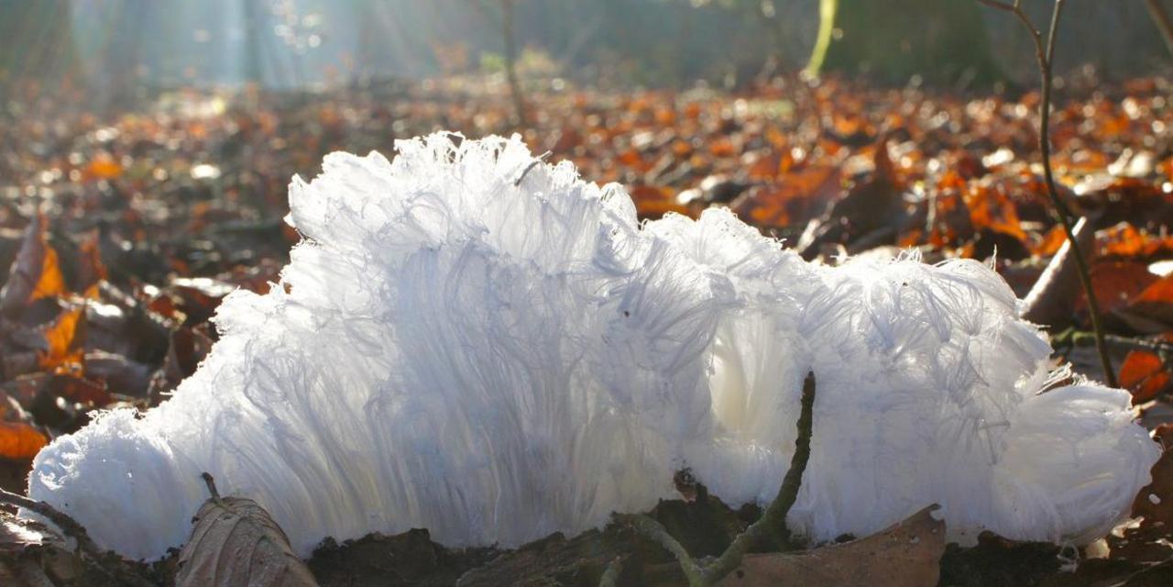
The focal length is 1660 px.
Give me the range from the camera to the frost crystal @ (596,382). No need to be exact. Roughly 29 cm.
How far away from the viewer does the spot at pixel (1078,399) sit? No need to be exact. 30 cm.
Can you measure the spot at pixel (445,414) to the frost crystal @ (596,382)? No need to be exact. They're about 3 cm apart.
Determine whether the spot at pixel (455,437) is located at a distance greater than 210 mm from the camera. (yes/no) yes
